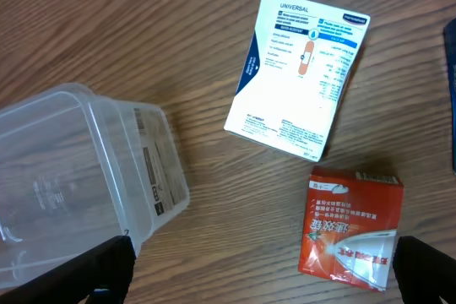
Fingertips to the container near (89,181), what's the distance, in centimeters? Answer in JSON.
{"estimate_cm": 30.1}

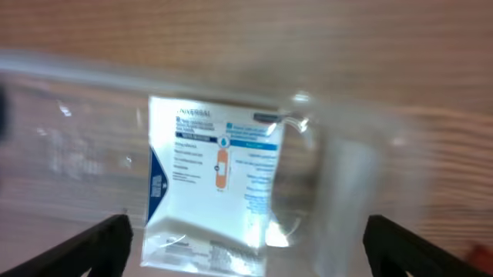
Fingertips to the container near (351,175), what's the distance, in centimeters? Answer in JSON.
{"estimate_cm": 12.7}

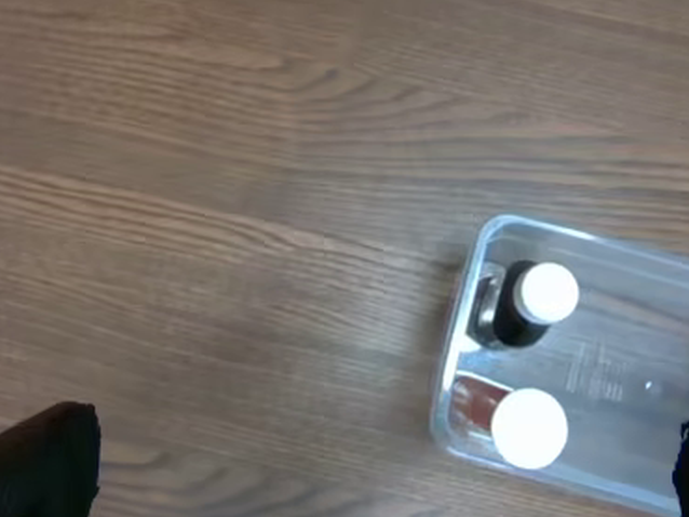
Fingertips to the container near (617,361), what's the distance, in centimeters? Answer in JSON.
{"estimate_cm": 36.6}

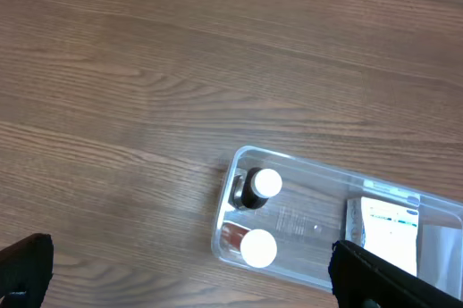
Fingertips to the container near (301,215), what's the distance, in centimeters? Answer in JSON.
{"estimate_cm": 36.7}

